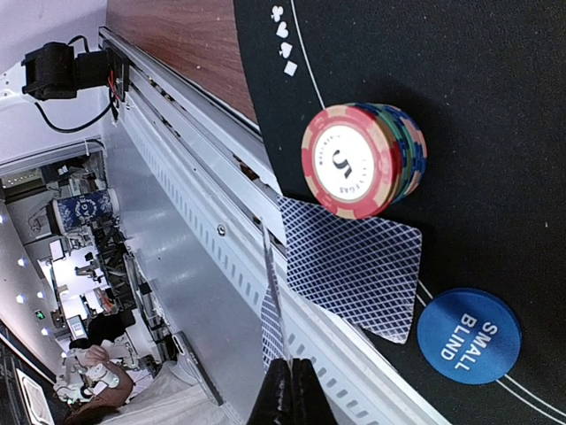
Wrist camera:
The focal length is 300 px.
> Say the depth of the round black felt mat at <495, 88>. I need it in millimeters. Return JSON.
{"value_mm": 76}
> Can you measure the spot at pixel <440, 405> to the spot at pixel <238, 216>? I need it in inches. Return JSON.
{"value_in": 7.2}
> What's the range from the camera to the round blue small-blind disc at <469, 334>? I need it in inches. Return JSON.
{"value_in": 3.9}
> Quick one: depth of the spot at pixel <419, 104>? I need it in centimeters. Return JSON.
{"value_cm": 9.9}
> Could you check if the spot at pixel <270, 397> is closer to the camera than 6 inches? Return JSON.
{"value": true}
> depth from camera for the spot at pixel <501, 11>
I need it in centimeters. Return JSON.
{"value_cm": 6.4}
